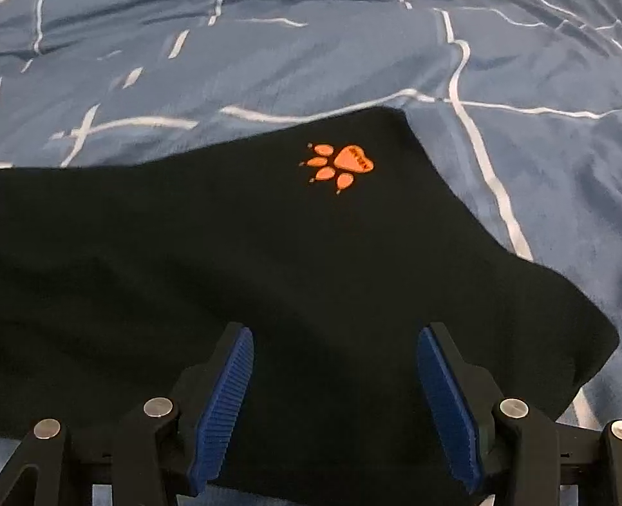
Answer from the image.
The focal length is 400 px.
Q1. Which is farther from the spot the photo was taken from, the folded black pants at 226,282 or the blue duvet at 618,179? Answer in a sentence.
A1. It's the blue duvet.

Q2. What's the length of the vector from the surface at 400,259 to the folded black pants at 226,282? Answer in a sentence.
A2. I get 80 millimetres.

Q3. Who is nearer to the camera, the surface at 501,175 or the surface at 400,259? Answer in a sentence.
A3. I'd say the surface at 400,259.

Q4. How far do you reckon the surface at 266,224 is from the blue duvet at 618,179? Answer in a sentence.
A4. It's about 249 millimetres.

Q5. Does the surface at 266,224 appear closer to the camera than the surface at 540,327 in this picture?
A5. no

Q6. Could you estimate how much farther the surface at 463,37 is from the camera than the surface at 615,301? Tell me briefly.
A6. 205 millimetres more distance.

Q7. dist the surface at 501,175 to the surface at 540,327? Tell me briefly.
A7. Looks like 134 millimetres.

